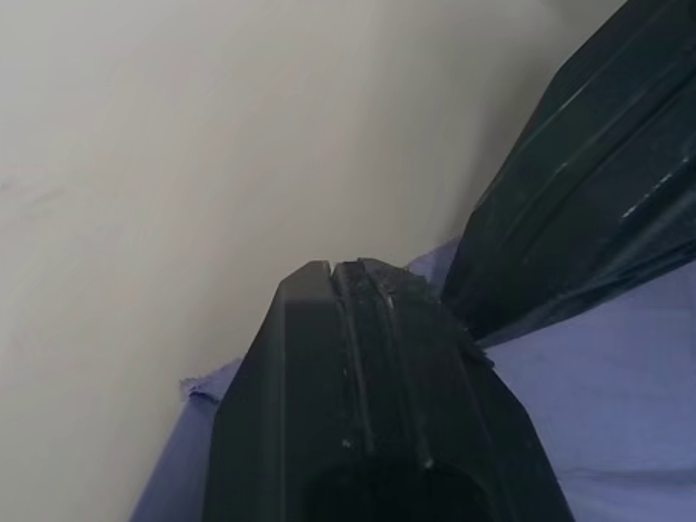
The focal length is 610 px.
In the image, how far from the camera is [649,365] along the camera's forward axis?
0.303 ft

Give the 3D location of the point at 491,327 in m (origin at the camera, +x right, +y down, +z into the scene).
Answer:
(0.020, 0.009, 0.086)

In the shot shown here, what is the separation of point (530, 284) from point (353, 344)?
2.9cm

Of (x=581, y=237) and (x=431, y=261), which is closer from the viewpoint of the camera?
(x=581, y=237)

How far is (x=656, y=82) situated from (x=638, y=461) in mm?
51

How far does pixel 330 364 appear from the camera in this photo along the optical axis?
6.4 centimetres

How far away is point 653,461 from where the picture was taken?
88 mm

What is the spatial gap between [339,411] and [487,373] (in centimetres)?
2.0

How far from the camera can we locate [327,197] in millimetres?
122

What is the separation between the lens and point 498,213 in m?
0.086

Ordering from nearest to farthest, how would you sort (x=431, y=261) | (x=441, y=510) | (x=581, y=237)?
(x=441, y=510), (x=581, y=237), (x=431, y=261)

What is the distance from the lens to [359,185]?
121mm

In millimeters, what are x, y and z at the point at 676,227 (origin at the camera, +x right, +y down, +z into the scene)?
(39, -4, 74)

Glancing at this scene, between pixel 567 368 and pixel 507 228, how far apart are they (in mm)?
25

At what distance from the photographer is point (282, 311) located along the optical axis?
72 mm

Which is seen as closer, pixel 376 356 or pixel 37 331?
pixel 376 356

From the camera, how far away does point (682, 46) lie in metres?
0.074

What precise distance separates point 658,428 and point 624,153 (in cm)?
4.1

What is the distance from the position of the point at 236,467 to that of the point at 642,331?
0.065 meters

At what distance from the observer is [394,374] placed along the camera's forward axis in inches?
2.48

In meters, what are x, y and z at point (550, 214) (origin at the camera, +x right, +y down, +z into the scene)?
(0.026, -0.006, 0.080)

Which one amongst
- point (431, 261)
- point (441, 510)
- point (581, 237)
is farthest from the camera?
point (431, 261)
